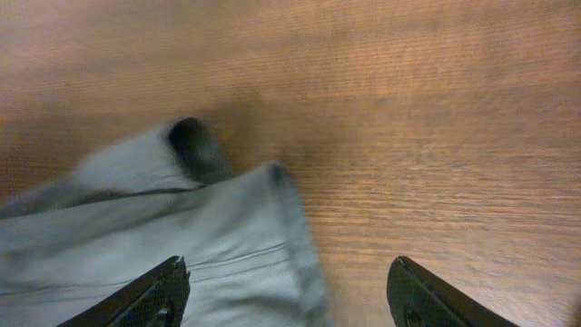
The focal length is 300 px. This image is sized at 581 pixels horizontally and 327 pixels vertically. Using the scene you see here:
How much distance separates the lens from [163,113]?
202 mm

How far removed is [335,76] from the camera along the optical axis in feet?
0.576

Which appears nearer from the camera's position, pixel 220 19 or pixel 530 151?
pixel 530 151

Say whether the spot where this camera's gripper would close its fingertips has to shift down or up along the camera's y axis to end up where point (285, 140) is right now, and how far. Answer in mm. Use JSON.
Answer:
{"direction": "up", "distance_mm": 48}

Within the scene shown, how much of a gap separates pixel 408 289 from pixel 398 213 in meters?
0.085

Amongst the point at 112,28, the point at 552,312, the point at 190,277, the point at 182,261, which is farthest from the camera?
the point at 112,28

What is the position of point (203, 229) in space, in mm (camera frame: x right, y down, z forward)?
(-53, 42, 186)

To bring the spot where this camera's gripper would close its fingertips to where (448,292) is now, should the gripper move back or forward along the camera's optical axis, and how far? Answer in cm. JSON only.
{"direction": "back", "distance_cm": 2.8}

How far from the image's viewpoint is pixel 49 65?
0.758ft

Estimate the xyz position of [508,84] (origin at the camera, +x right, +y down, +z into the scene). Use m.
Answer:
(0.116, -0.041, 0.153)

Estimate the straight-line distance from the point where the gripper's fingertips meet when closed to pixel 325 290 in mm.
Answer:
82

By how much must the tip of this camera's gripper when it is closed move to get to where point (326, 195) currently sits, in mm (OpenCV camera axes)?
(22, -16, 75)

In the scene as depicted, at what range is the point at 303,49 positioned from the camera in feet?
0.597

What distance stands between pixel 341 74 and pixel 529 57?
97 millimetres

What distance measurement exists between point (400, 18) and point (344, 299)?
0.163 metres

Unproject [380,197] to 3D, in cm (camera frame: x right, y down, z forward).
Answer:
(5.1, 1.9, 16.3)

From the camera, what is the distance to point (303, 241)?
0.559 feet

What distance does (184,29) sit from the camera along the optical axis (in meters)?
0.204

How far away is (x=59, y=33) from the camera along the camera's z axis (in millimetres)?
232

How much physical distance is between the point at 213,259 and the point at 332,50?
0.483 feet

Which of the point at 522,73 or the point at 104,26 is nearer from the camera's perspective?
the point at 522,73

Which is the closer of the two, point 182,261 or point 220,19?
point 182,261

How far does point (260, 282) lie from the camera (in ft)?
0.570

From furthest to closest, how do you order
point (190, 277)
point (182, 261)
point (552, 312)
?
point (190, 277) > point (552, 312) > point (182, 261)

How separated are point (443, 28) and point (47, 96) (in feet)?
0.932

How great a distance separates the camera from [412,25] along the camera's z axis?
168mm

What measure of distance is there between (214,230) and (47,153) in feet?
0.498
